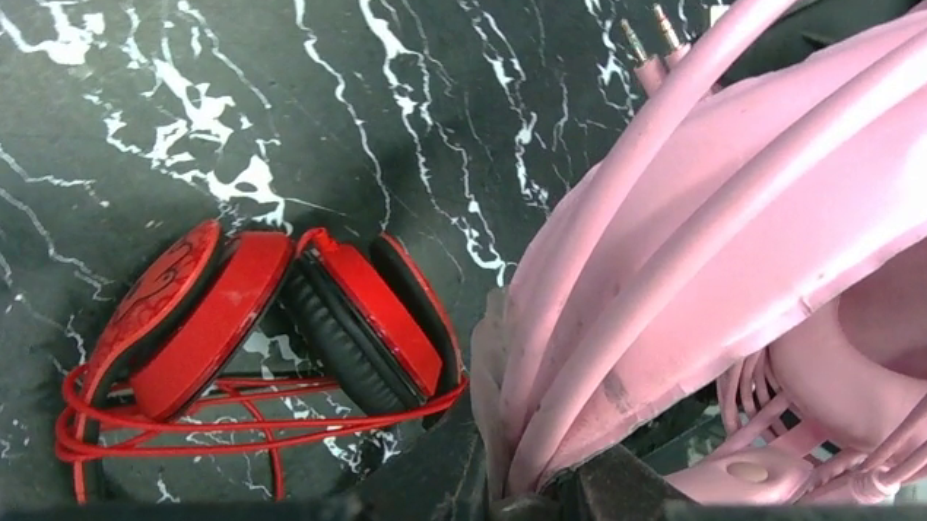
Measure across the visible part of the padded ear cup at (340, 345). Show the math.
Physical span ≈ 2.2 cm
Edge pixels: (321, 360), (366, 325)
Span in the image = √((366 - 321)² + (360 - 325)²) = 57 px
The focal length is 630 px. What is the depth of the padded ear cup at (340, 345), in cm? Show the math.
Distance from the camera = focal length · physical span / span in the image = 630 · 2.2 / 57 = 24.3 cm
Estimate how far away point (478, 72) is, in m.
0.357
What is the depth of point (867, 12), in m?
0.200
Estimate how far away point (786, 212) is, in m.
0.087
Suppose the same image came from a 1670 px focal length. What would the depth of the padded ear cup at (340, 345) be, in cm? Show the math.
Distance from the camera = focal length · physical span / span in the image = 1670 · 2.2 / 57 = 64.5 cm
